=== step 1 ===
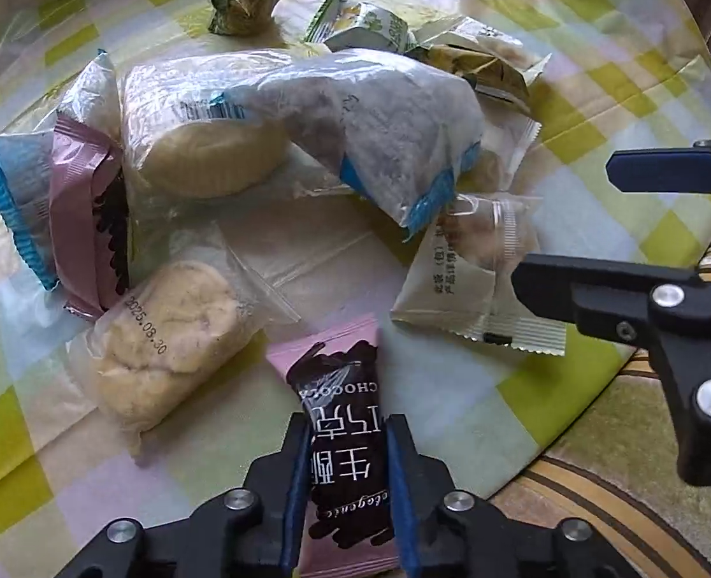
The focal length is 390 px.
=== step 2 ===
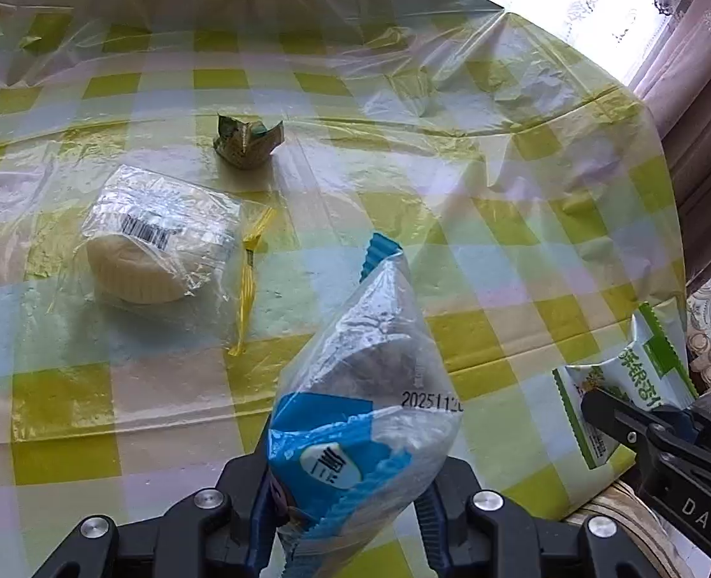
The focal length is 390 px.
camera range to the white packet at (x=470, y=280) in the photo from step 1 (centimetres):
12
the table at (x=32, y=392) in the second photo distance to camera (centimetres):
13
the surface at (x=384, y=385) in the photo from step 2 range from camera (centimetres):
9
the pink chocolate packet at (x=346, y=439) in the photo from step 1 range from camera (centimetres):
10
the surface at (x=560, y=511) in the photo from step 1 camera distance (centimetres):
10
